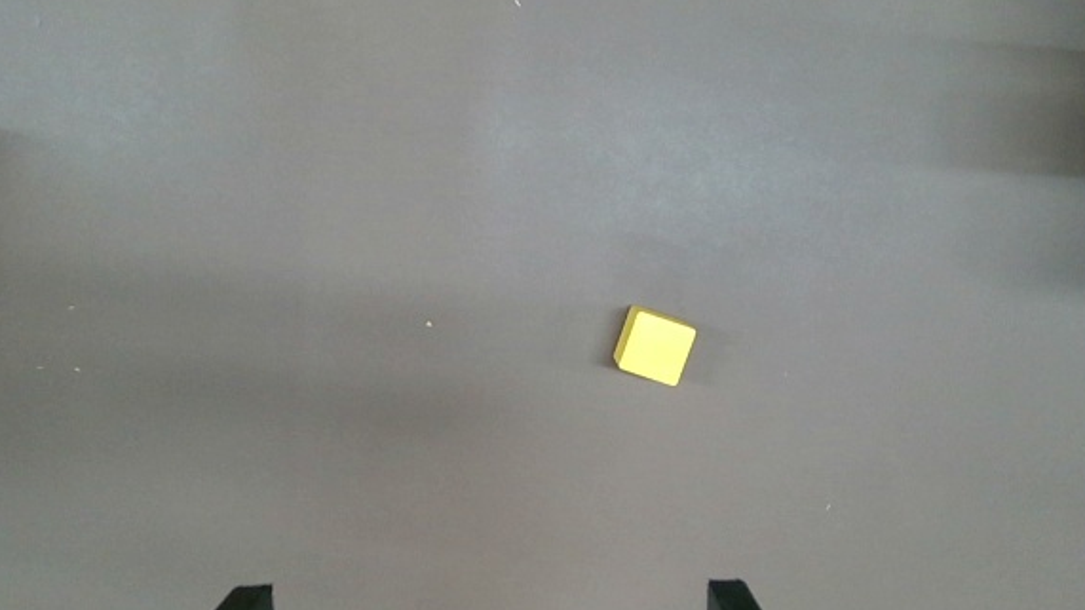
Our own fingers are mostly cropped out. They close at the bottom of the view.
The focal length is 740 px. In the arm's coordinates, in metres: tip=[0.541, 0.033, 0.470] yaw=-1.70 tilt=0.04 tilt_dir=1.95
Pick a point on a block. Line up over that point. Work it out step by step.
Block: pixel (656, 348)
Where the gripper would land: (541, 322)
Error right in the image: about 0.093 m
Error up in the image: about -0.016 m
Image right, in the arm's axes = (cos(yaw), sin(yaw)) = (cos(-1.70), sin(-1.70)) = (-0.129, -0.992)
Image up, in the arm's axes = (-sin(yaw), cos(yaw)) = (0.992, -0.129)
Move = error right * image right + error up * image up = 0.093 * (-0.129, -0.992) + (-0.016) * (0.992, -0.129) = (-0.028, -0.090) m
Goal = tip + move = (0.541, 0.033) + (-0.028, -0.090) = (0.513, -0.057) m
Length of the move = sqrt((-0.028)^2 + (-0.090)^2) = 0.094 m
Lined up before the move (within 0.02 m)? 0.094 >= 0.02, so no
